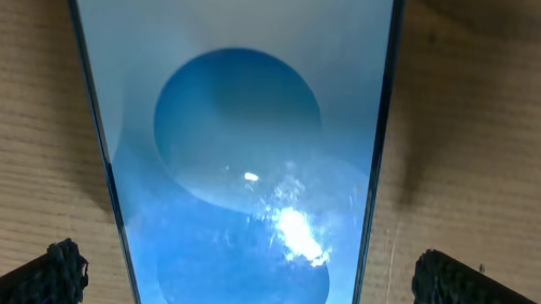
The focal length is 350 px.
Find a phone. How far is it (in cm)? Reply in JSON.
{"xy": [239, 43], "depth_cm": 8.1}
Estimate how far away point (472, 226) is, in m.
0.109
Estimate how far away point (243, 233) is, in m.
0.103
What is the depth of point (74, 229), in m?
0.116
